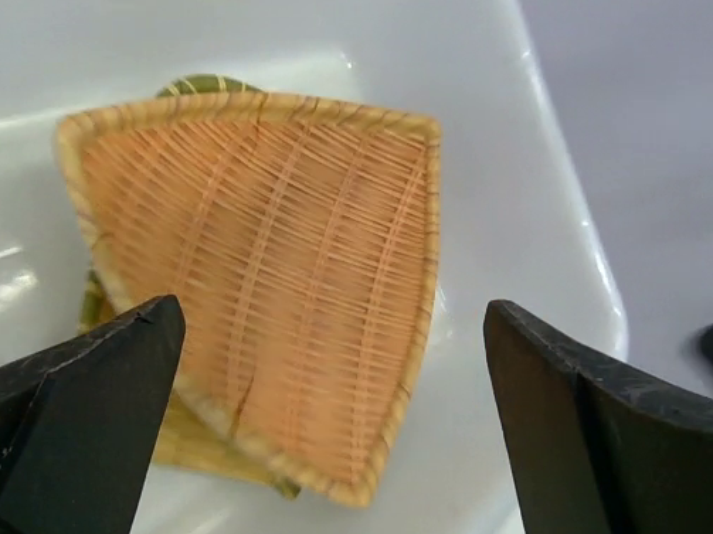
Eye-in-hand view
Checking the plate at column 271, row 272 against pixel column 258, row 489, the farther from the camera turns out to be pixel column 258, row 489.
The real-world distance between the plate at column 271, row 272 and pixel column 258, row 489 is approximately 13.1 cm.
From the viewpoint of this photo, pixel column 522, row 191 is 36.5 cm away.
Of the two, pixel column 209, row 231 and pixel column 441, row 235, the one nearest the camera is pixel column 209, row 231.
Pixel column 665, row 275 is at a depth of 47.8 cm.
